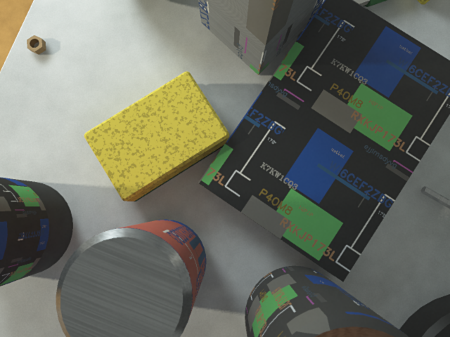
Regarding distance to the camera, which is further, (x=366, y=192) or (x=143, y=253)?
(x=366, y=192)

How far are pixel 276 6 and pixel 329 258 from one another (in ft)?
0.58

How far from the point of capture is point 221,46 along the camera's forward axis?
309 millimetres

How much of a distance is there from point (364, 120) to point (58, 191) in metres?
0.25

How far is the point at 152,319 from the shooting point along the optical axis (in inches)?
6.63

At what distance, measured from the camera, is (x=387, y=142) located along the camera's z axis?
277 mm

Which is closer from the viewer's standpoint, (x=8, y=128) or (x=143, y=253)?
(x=143, y=253)

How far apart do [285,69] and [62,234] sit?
0.707 ft

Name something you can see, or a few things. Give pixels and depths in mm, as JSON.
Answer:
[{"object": "sponge", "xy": [157, 137], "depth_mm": 270}, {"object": "can", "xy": [132, 282], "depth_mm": 170}]

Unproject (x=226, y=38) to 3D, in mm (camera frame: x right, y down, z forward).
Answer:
(1, -106, 295)

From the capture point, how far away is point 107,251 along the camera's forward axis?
172 millimetres

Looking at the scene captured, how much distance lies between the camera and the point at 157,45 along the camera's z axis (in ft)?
1.02

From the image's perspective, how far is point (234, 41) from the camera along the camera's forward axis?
0.937ft

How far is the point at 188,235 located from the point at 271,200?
7.0cm

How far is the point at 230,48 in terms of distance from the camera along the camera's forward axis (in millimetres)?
306

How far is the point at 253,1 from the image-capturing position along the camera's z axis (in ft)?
0.70

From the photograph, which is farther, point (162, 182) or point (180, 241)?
point (162, 182)

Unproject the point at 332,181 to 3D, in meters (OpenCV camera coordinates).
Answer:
(0.082, 0.010, 0.274)
